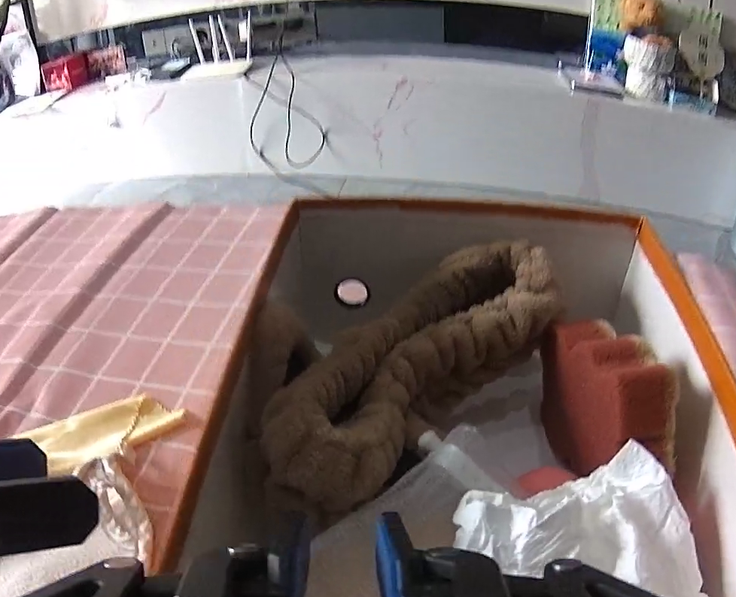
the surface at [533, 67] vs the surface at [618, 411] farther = surface at [533, 67]
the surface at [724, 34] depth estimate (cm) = 126
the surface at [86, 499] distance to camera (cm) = 12
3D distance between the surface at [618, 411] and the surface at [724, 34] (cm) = 164
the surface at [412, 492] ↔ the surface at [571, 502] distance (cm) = 6
